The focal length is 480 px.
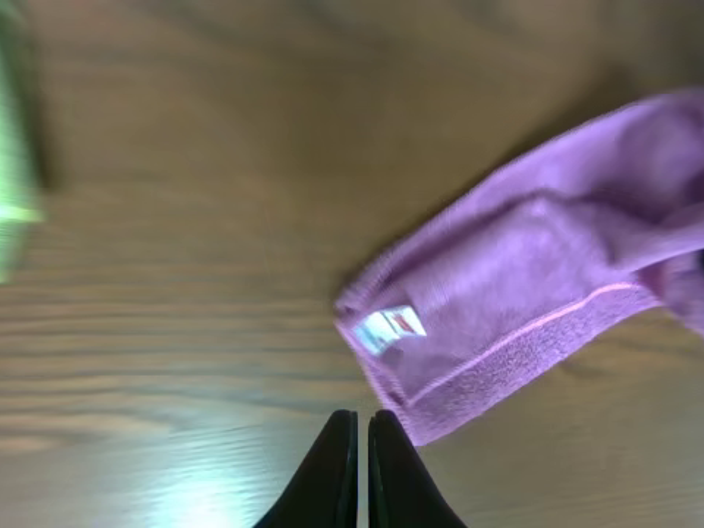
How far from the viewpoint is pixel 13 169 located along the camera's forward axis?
23.9 cm

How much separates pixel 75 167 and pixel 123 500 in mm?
193

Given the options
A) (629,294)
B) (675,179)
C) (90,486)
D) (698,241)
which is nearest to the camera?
(698,241)

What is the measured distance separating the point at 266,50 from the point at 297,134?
0.180 feet

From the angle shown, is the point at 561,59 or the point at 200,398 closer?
the point at 200,398

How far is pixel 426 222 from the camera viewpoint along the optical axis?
0.304 m

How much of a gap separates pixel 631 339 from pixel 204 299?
283 mm

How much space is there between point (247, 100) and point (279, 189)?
2.28 inches

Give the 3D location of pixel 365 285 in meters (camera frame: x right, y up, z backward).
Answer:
(0.009, -0.013, -0.289)

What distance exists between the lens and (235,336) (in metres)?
0.285

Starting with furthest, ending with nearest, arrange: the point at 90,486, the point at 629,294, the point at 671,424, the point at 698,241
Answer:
1. the point at 671,424
2. the point at 629,294
3. the point at 90,486
4. the point at 698,241

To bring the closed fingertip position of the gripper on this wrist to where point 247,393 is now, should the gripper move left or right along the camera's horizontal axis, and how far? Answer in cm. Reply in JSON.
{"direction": "left", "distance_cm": 6.3}

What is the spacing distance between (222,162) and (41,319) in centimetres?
13.5

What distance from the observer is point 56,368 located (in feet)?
0.885

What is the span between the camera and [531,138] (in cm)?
31.7

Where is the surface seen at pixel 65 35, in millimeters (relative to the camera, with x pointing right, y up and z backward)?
(-166, 133, -277)

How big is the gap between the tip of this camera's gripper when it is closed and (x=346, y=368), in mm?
200

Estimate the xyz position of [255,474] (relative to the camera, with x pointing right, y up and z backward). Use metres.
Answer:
(-0.057, -0.125, -0.283)

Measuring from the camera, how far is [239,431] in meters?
0.283

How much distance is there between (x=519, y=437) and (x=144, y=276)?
255 millimetres

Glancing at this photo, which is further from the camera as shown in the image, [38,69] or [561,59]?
[561,59]

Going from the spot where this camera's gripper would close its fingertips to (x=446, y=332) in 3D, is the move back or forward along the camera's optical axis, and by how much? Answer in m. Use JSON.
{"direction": "forward", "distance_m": 0.192}

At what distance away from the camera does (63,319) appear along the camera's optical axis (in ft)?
0.890

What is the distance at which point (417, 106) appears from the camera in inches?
12.06

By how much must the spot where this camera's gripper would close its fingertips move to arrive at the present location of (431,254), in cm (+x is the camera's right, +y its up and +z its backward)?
(4.9, 4.0, -19.9)

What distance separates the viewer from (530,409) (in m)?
0.309

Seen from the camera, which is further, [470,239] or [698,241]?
[470,239]
